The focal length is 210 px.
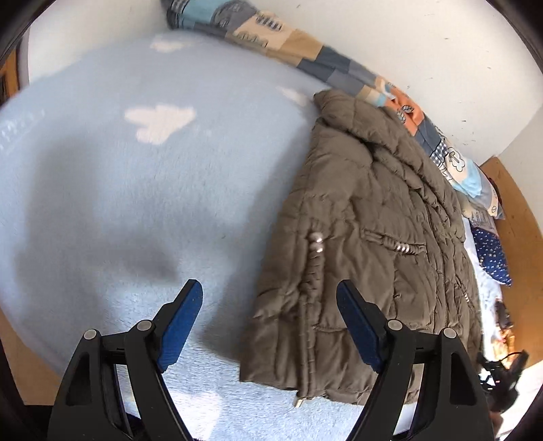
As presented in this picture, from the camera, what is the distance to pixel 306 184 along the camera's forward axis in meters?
0.194

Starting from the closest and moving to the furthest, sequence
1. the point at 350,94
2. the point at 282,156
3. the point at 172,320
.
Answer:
the point at 172,320 → the point at 282,156 → the point at 350,94

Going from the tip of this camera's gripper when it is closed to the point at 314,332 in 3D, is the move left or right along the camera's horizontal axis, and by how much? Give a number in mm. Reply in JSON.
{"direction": "right", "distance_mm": 30}

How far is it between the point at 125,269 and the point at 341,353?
6.46 inches

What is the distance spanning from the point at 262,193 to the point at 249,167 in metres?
0.036

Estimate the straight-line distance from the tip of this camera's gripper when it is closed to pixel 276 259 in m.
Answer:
0.019

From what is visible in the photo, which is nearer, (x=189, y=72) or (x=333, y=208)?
(x=333, y=208)

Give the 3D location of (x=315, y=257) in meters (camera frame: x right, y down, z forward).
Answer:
(0.032, 0.022, 0.145)

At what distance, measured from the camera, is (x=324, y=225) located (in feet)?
0.566

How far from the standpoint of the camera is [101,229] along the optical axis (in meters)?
0.126

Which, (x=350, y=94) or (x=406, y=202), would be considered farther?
(x=350, y=94)

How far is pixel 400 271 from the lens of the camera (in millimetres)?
187

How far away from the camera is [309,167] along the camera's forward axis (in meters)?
0.215

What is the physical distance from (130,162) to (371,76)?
786 millimetres

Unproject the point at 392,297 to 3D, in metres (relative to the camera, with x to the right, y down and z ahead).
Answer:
(0.113, 0.065, 0.162)

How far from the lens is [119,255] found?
0.125 m

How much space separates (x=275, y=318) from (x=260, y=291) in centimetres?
2.3

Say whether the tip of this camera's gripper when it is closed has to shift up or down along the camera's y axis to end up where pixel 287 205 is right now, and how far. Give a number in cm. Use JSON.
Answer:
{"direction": "up", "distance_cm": 5.3}

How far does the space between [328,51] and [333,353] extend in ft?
2.599

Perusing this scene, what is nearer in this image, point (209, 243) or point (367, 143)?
point (209, 243)

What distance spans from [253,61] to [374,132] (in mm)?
399

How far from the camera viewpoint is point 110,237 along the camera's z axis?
127 mm

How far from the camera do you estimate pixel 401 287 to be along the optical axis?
174 mm

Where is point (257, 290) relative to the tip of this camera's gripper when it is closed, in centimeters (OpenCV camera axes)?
(-1.0, 1.4, 2.4)

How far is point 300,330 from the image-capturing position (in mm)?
119

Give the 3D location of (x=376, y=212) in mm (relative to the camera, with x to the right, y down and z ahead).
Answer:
(120, -17, 214)

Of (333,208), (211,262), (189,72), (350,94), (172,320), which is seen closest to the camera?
(172,320)
